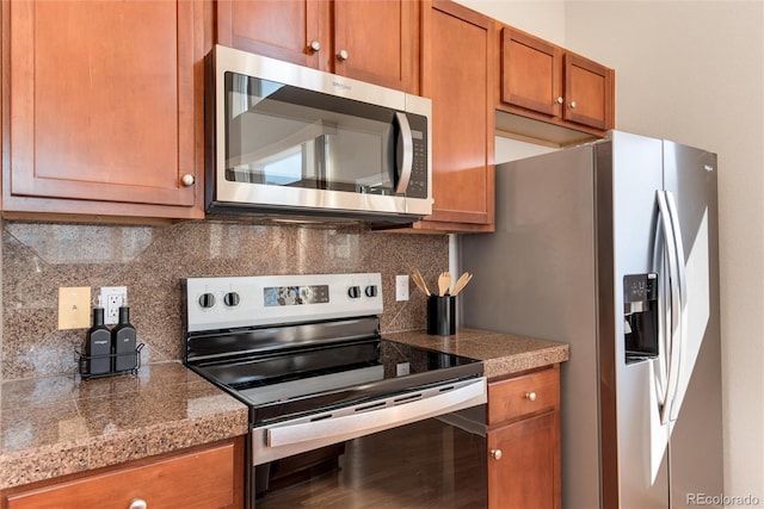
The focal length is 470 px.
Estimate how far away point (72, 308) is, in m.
1.385
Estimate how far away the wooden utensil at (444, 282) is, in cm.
201.8
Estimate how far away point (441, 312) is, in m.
1.987
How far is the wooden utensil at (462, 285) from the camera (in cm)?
202.9
